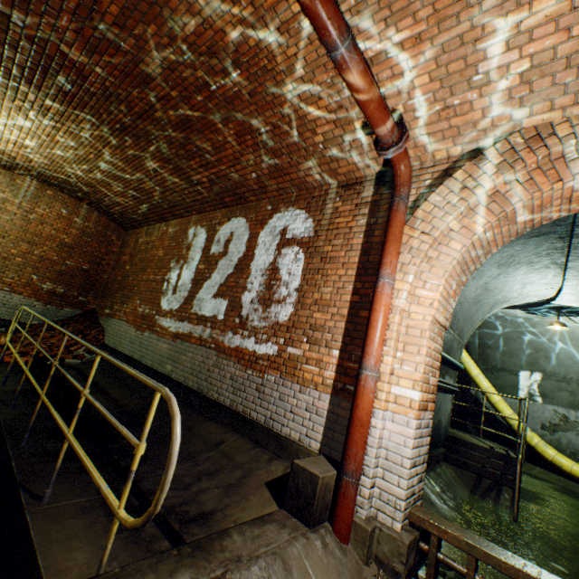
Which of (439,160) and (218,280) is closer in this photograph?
(439,160)

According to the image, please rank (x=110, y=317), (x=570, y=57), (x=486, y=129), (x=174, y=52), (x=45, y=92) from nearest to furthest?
(x=570, y=57) < (x=486, y=129) < (x=174, y=52) < (x=45, y=92) < (x=110, y=317)

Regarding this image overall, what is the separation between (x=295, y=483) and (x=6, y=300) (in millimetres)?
9882

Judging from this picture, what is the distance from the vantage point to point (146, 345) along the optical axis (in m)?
6.82

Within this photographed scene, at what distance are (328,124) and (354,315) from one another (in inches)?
97.9

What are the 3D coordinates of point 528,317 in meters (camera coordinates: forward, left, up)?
(9.16, -7.57, -0.90)

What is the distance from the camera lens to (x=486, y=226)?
3.06 meters

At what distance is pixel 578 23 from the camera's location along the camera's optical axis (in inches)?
87.6

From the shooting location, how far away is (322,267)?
4.23m

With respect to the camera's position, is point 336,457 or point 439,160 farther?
point 439,160

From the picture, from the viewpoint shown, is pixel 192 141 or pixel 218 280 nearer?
pixel 192 141

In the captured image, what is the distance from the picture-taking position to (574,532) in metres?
5.46

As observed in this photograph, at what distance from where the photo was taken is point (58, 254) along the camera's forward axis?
9.06 meters

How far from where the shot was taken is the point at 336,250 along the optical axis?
164 inches

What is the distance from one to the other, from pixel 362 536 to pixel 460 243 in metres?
3.05

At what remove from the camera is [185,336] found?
19.3ft

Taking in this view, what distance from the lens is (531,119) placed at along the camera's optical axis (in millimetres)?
2881

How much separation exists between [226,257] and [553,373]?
35.9 ft

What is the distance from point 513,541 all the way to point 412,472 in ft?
9.68

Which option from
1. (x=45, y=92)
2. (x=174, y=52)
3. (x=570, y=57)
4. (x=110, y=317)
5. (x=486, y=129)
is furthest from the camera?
(x=110, y=317)

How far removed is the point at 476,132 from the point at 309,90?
6.34 ft

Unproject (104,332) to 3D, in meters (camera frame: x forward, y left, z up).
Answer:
(8.66, 5.54, -1.29)

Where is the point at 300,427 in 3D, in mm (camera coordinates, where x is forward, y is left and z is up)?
(3631, -142, -1730)
